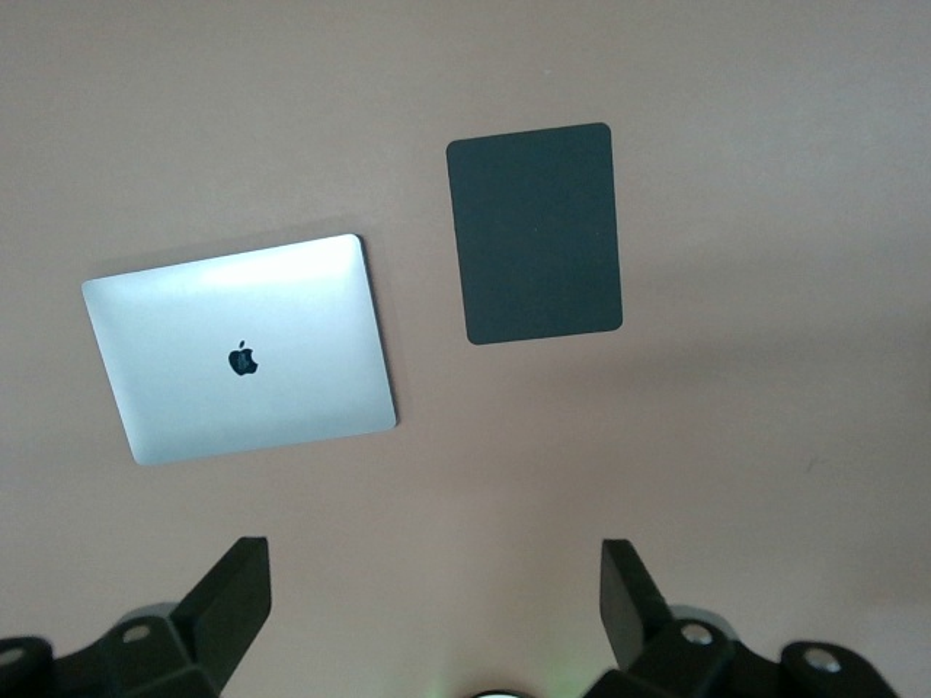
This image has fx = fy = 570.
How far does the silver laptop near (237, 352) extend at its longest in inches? 12.0 inches
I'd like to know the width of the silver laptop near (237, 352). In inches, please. 8.3 inches
